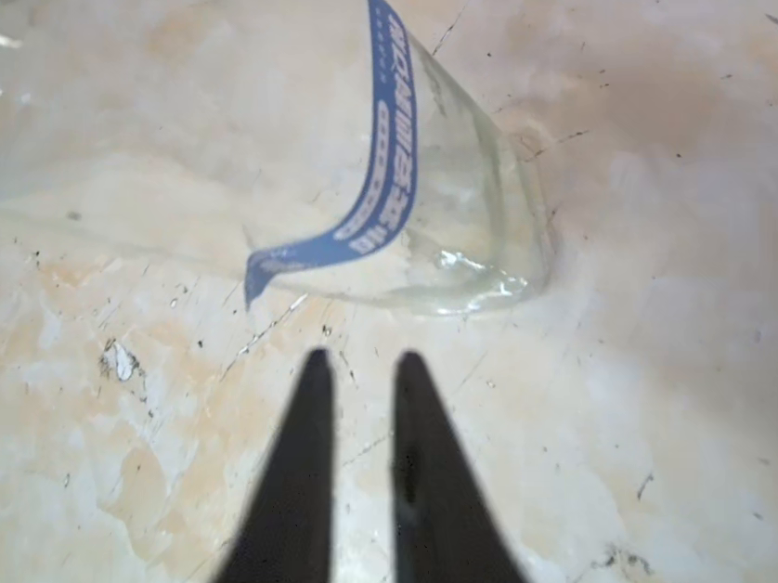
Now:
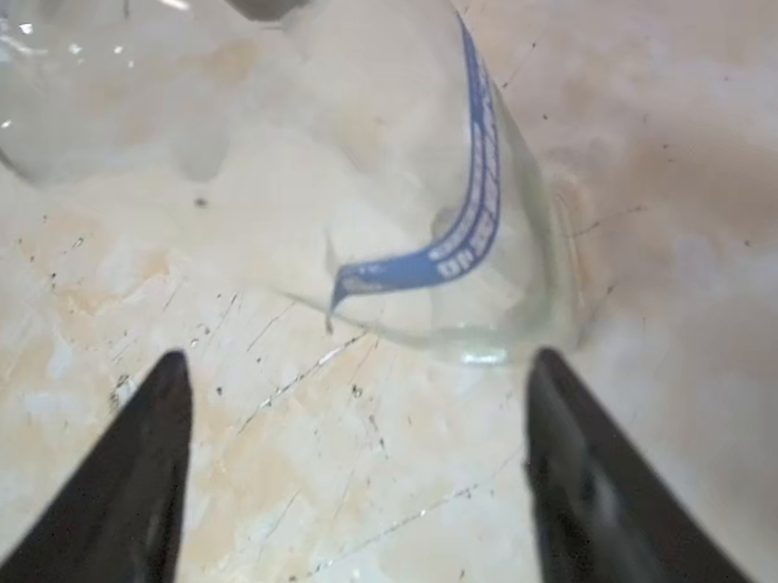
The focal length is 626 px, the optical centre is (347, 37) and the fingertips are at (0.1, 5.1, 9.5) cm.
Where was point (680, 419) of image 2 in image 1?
[620, 324]
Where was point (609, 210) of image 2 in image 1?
[553, 136]
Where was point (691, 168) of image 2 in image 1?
[626, 90]
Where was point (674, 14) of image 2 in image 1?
out of view
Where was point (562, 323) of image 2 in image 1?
[521, 262]
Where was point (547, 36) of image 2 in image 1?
out of view
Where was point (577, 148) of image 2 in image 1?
[520, 81]
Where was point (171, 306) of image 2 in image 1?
[149, 271]
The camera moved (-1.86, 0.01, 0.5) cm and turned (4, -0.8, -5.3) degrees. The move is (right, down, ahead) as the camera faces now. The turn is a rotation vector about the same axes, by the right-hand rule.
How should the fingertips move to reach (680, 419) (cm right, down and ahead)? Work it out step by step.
In image 1: (620, 324)
Lens distortion: small
Corrected for the turn = (620, 324) rotated by (-4, 0.8, 5.3) degrees = (610, 407)
Shift in x = 610 - 680 = -70 px
Pixels from centre = 610 - 347 = 263 px
Depth = (focal length · move right - pixels from centre · move ahead) / shift = (626 · (-1.86) - 263 · 0.5) / (-70) = (-1164.36 - 131.5) / (-70) = -1295.86 / (-70) = 18.5 cm
Right of the camera ≈ 9.9 cm
Down from the camera ≈ 10.6 cm
Offset = (right, down, depth) - fingertips = (9.9, 10.6, 18.5) - (0.1, 5.1, 9.5) = (9.8, 5.5, 9.0) cm
Between the fingers? no
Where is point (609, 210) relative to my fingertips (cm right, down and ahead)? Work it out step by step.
In image 1: (553, 136)
Lens distortion: small
Corrected for the turn = (553, 136) rotated by (-4, 0.8, 5.3) degrees = (554, 201)
Shift in x = 554 - 609 = -55 px
Pixels from centre = 554 - 347 = 207 px
Depth = (focal length · move right - pixels from centre · move ahead) / shift = (626 · (-1.86) - 207 · 0.5) / (-55) = (-1164.36 - 103.5) / (-55) = -1267.86 / (-55) = 23.1 cm
Right of the camera ≈ 9.7 cm
Down from the camera ≈ 6.0 cm
Offset = (right, down, depth) - fingertips = (9.7, 6.0, 23.1) - (0.1, 5.1, 9.5) = (9.6, 0.9, 13.6) cm
Between the fingers? no
